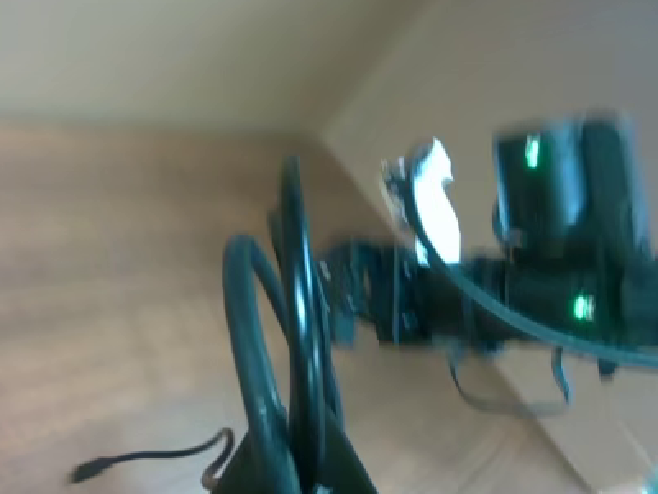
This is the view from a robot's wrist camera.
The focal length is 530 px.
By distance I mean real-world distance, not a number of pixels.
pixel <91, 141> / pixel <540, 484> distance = 31.1 inches
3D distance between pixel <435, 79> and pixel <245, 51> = 13.8 inches
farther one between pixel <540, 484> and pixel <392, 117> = pixel <392, 117>
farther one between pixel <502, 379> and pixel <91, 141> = pixel <502, 379>
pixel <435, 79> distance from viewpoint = 37.0 inches
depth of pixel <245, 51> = 30.6 inches
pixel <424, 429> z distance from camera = 27.9 inches
